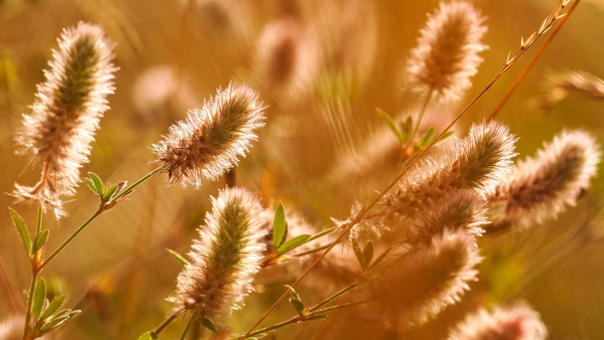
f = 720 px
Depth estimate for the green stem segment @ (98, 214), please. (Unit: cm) Roughly 9.7 centimetres from the viewpoint.
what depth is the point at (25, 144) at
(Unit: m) Roughly 0.098 metres from the viewpoint.
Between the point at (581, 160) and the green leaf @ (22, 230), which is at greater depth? I'd go with the point at (581, 160).
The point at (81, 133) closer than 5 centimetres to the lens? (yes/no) No.
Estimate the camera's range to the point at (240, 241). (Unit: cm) I'd estimate 10.1 centimetres.
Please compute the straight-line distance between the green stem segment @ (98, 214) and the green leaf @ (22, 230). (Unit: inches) Around 0.5 inches.
